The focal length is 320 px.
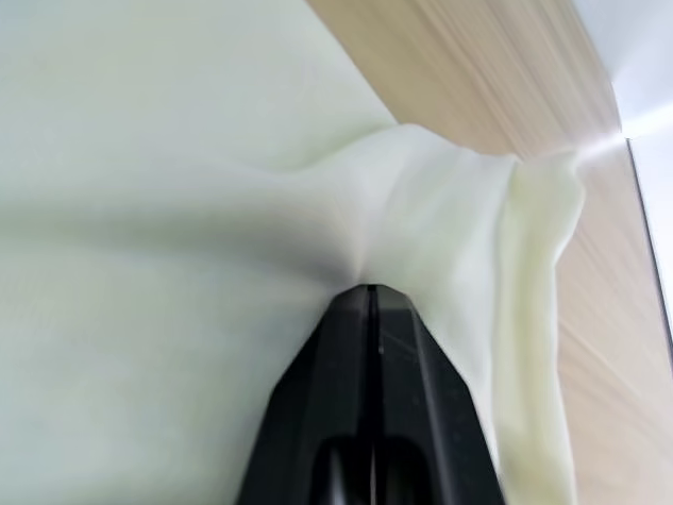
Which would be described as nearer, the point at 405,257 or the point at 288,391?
the point at 288,391

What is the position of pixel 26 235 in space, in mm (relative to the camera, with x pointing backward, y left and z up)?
(-66, 62, 3)

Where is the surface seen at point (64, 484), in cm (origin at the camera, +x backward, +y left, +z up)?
(-6.1, 5.4, -4.6)

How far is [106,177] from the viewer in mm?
73

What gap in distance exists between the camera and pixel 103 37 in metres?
0.078

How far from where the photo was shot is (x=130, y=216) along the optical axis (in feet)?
0.241

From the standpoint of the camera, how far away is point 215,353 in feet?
0.248

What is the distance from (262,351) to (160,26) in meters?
0.086

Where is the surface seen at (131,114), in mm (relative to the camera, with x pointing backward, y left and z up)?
(-80, 49, 33)

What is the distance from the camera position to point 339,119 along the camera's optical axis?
104 mm

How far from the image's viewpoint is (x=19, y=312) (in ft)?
0.206

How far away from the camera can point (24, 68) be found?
6.9 centimetres

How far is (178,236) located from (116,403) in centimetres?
3.8

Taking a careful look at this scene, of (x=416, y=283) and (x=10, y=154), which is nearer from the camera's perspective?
(x=10, y=154)

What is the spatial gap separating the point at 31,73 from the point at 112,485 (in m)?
0.087

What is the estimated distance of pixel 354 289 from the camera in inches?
3.29

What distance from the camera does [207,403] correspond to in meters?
0.074

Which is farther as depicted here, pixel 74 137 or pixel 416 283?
pixel 416 283

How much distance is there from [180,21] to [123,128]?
1.36 inches

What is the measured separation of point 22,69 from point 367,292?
8.9 cm
